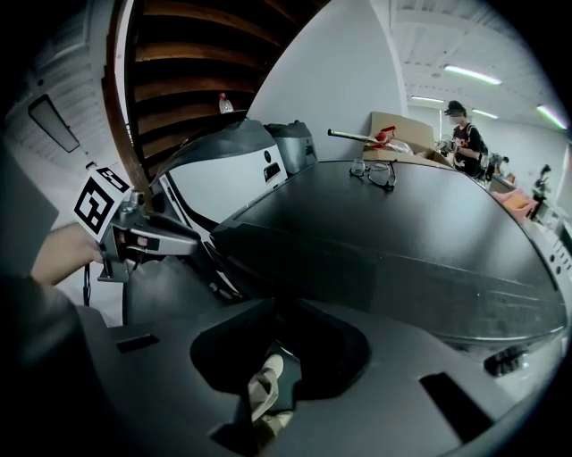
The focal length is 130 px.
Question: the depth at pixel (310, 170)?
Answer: 43.8 centimetres

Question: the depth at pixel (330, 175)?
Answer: 34.8 centimetres

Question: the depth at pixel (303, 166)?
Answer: 101.4 centimetres

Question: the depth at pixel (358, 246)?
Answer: 12.7 centimetres

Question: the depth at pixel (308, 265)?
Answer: 13.6 centimetres

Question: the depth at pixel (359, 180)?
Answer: 27.4 centimetres

